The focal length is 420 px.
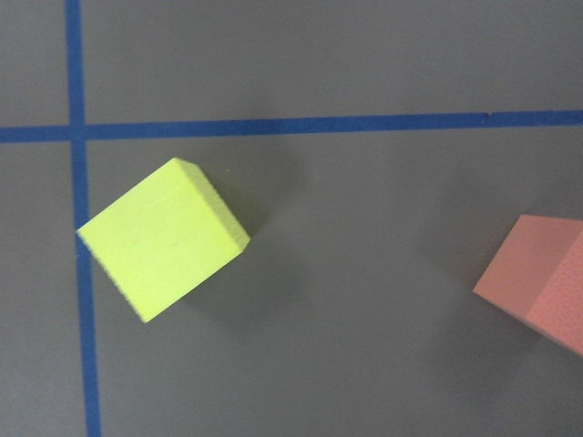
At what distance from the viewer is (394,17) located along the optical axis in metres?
0.272

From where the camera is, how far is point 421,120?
276mm

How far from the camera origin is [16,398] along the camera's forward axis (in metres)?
0.283

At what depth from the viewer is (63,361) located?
282mm

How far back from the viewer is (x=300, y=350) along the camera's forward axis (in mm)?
286

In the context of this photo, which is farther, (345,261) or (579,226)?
(345,261)

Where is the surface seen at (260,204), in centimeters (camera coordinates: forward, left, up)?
(27.8, 2.0, 1.1)

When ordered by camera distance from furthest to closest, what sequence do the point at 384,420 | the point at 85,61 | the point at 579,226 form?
1. the point at 384,420
2. the point at 85,61
3. the point at 579,226

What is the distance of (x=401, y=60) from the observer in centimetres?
27.3

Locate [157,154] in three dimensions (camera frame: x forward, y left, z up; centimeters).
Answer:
(27.4, 8.7, 4.3)

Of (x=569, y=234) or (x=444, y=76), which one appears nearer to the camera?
(x=569, y=234)

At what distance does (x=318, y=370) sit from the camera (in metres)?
0.287

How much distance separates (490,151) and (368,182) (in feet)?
0.273

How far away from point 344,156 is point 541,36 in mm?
150

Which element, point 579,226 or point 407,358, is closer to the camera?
point 579,226

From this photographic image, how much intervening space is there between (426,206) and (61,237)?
241 millimetres

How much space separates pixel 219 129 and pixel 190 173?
0.183ft

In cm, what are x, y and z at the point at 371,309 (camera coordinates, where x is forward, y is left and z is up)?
(28.5, -5.4, -6.0)

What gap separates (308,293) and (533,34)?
22.5 cm

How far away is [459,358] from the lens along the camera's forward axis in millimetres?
288

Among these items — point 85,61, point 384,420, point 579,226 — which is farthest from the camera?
point 384,420

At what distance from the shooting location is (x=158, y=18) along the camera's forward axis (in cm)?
26.8

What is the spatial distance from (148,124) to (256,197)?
83mm
